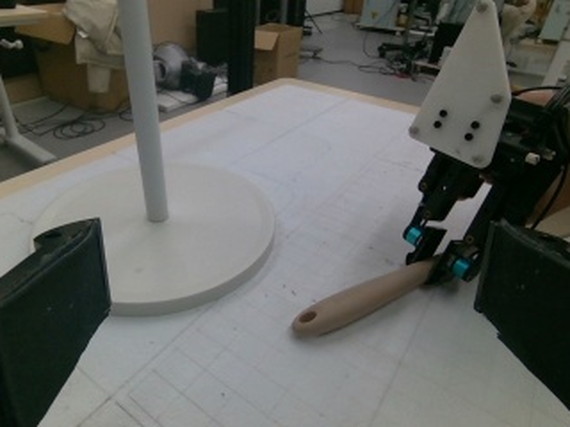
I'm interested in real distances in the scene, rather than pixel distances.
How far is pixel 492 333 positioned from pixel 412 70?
363.7 cm

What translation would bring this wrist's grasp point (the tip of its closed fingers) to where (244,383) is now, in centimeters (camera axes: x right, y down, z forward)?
(-2.4, 9.5, 11.6)

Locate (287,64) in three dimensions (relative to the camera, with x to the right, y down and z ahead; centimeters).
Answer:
(1.4, -114.8, 299.3)

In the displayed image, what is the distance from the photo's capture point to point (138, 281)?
0.900 feet

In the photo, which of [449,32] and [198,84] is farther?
[449,32]

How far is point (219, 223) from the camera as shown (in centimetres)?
34.1

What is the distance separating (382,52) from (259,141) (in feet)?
12.157

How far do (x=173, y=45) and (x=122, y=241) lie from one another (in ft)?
8.832

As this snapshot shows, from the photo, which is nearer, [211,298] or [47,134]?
[211,298]

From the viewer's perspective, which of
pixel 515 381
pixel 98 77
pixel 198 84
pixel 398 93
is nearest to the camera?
pixel 515 381

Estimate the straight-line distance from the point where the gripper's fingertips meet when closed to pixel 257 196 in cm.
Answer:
27.2

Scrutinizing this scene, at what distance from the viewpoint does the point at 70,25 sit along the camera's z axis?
6.336 feet

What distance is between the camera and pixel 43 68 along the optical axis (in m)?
2.251

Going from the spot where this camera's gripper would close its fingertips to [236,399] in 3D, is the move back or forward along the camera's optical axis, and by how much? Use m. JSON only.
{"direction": "forward", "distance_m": 0.107}

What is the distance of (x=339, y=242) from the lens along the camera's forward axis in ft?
1.152

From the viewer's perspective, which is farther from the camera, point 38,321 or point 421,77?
point 421,77

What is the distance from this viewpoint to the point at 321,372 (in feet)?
0.793

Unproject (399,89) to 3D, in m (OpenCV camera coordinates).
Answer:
(0.883, -0.961, 3.077)

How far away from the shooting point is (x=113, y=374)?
0.225 meters

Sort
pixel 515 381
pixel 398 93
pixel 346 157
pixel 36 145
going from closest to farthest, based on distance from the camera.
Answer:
pixel 515 381 → pixel 346 157 → pixel 36 145 → pixel 398 93

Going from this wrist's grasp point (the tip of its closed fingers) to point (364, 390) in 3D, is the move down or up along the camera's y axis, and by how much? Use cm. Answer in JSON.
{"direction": "down", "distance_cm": 9.8}

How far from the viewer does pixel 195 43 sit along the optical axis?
323.3 cm

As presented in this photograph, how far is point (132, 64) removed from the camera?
0.847ft

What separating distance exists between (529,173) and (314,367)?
0.184 meters

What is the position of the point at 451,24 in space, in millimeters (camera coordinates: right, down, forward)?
(1403, -1610, 3386)

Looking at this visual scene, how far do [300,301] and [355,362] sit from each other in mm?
59

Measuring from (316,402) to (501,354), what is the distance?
0.132m
